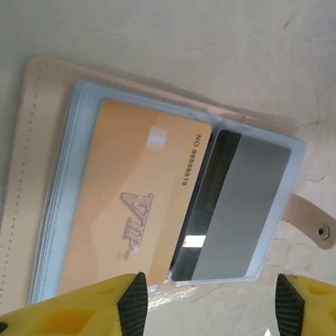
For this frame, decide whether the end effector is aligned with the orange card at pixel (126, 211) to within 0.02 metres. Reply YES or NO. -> NO
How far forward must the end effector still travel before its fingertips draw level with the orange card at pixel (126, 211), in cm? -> About 4.4 centimetres.
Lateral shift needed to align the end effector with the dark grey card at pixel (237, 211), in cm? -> For the dark grey card at pixel (237, 211): 1.6 centimetres to the right.
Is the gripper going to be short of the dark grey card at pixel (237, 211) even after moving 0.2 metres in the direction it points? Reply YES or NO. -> NO
